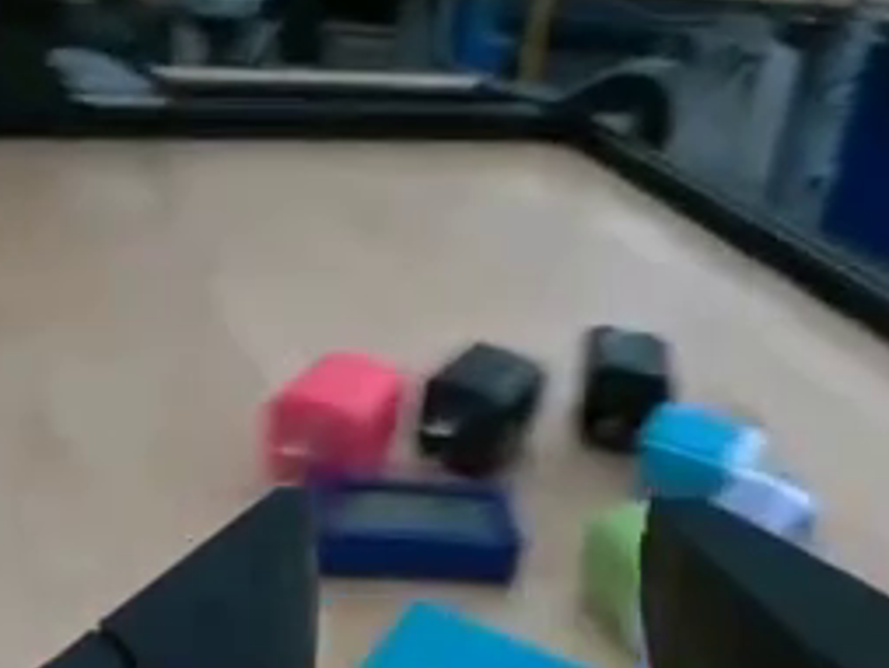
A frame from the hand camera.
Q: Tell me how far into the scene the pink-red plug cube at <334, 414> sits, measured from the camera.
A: Approximately 34.9 centimetres.
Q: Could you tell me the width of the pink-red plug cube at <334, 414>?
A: Maybe 4.1 centimetres.
